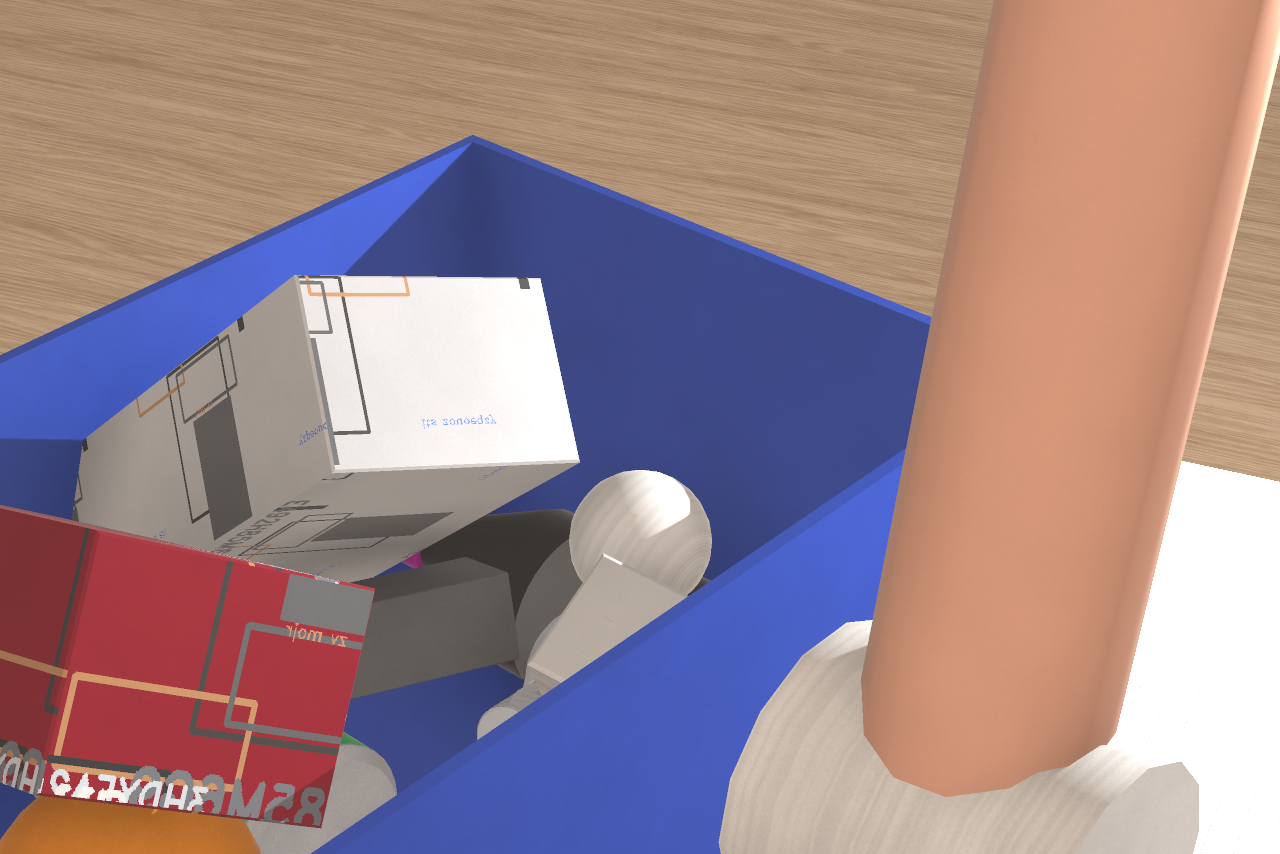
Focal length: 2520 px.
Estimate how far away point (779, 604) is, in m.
0.734
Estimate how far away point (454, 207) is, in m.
0.956
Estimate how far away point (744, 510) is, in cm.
93.2
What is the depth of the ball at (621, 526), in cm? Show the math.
Physical span ≈ 4.5 cm
Opposite edges: (572, 520), (711, 538)
Span in pixels = sqrt((711 - 572)^2 + (538 - 520)^2) = 140 px
Distance from the camera = focal length * physical span / span in pixels = 2520 * 4.5 / 140 = 81.0 cm
